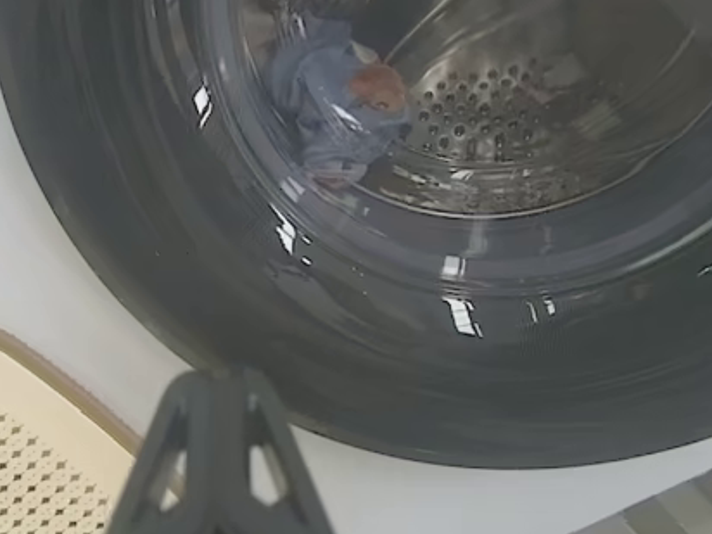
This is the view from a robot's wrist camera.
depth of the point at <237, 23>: 0.431 meters
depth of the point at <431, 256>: 0.496 meters
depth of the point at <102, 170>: 0.427 meters
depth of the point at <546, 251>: 0.484 meters
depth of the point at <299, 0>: 0.433 meters
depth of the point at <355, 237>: 0.488 meters
